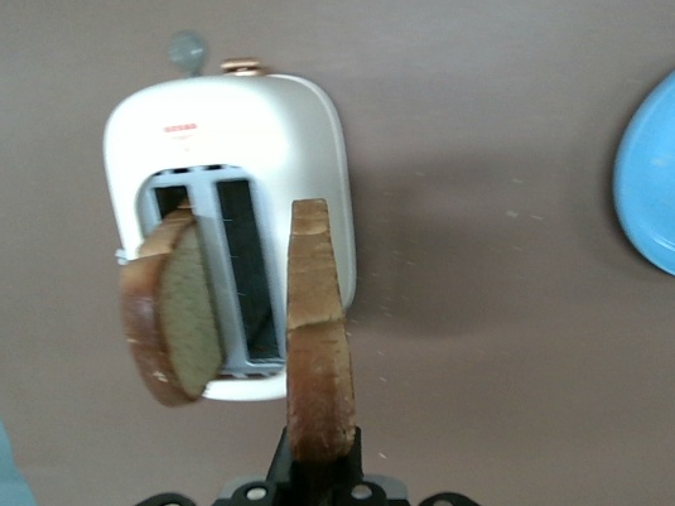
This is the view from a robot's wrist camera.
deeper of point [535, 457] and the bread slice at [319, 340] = point [535, 457]
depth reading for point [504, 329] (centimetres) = 47.4
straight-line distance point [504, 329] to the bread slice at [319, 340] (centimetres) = 38.2
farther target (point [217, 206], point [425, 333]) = point [425, 333]
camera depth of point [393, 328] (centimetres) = 49.0
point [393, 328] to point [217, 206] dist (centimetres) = 24.8
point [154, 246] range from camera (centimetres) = 27.8
